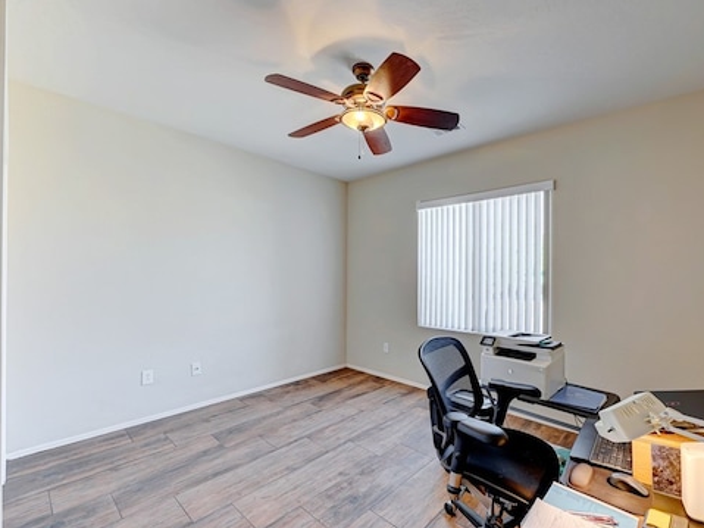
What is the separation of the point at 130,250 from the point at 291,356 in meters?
1.92

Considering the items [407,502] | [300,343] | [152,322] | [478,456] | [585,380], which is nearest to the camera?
[478,456]

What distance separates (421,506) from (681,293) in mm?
2255

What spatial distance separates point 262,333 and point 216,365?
0.55 m

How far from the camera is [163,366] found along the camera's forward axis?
310 centimetres

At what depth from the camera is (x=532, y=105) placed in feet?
7.77

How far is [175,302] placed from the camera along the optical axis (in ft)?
10.4

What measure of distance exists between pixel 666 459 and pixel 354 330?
11.9ft

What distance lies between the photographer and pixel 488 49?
1.84 metres

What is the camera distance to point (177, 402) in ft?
10.3

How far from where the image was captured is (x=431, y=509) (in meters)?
1.74

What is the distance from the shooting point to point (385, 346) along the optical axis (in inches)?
158

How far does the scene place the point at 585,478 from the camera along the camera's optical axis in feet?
3.27

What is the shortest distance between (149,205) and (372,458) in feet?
9.03

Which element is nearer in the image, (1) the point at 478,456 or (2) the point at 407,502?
(1) the point at 478,456

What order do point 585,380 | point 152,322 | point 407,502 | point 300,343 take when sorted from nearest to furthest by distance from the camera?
point 407,502
point 585,380
point 152,322
point 300,343

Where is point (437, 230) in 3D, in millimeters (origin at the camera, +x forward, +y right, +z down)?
(3607, 975, -363)

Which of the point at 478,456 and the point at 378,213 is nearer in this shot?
the point at 478,456

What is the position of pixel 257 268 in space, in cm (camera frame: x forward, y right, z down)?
(370, -98, 6)

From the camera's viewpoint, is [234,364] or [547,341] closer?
[547,341]

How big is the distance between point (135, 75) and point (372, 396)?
3.24 metres

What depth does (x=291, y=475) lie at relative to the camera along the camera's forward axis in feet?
6.99

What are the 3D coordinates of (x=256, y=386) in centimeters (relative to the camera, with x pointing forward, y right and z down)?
(365, -100, 133)
